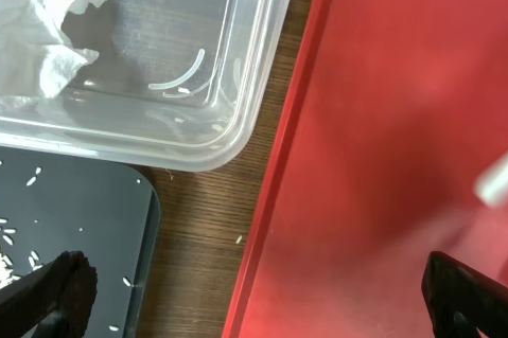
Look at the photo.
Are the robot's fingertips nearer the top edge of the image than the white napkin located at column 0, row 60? No.
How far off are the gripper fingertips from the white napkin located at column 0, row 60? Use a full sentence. The distance from the fingertips to the white napkin located at column 0, row 60 is 17.9 centimeters.
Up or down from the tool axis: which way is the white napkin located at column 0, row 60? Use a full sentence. In the gripper's own frame, pointing straight at the white napkin located at column 0, row 60 requires the gripper to move up.
